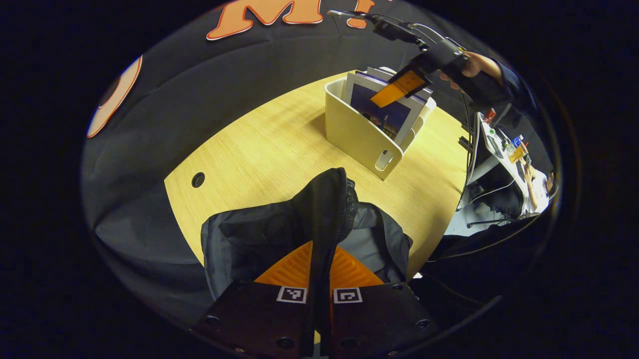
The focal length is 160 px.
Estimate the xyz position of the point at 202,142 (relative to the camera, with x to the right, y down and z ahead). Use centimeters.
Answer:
(-42.9, -16.4, 45.8)

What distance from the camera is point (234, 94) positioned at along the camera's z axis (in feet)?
1.32

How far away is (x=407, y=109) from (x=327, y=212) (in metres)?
0.26

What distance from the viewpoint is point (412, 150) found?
1.435 feet

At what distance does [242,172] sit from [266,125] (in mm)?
204

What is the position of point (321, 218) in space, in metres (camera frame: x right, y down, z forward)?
(0.003, 0.037, 0.139)

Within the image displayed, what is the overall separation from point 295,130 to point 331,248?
0.45m

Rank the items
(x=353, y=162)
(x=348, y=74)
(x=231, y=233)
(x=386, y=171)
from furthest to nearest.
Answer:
(x=353, y=162) → (x=386, y=171) → (x=231, y=233) → (x=348, y=74)

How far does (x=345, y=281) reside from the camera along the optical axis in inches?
3.17

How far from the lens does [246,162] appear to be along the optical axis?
0.43m

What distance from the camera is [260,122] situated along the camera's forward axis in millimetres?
500

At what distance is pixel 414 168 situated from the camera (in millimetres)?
408

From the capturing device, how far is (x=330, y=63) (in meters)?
0.54

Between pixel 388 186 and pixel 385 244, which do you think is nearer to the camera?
pixel 385 244

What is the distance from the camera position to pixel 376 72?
10.75 inches

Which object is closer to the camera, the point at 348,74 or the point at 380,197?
the point at 348,74

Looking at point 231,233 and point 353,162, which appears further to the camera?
point 353,162

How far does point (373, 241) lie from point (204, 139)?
2.107ft

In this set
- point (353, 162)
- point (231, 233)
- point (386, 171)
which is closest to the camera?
point (231, 233)

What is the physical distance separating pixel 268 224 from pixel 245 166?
22.0 centimetres

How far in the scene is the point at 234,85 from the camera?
367 millimetres

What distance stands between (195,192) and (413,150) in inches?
27.85

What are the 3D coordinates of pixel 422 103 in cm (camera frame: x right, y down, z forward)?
(17.6, -15.0, 19.9)
